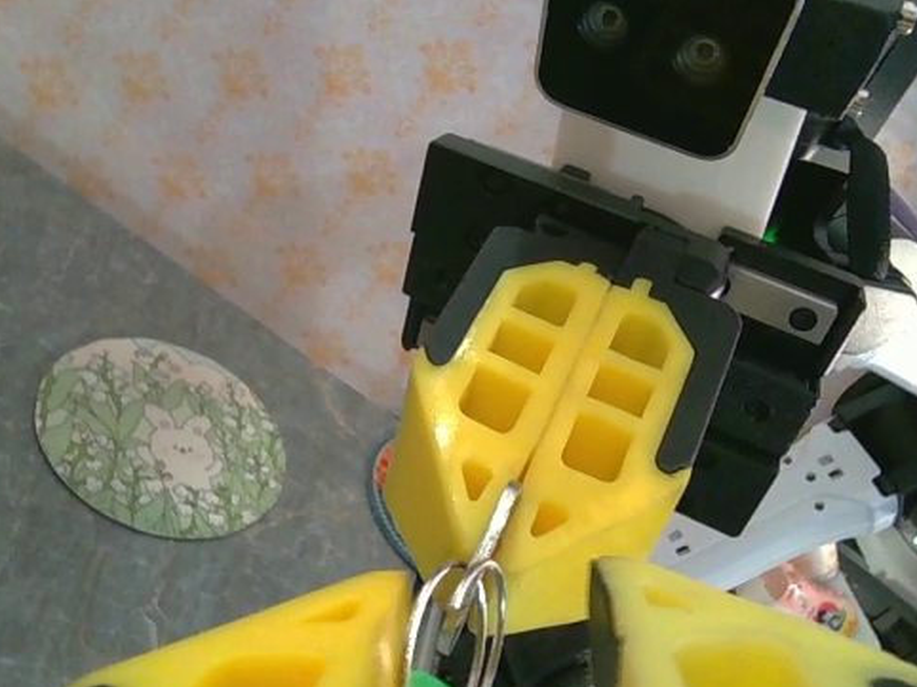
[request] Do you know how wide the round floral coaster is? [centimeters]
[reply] 18.0
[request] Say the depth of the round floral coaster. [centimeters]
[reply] 53.1
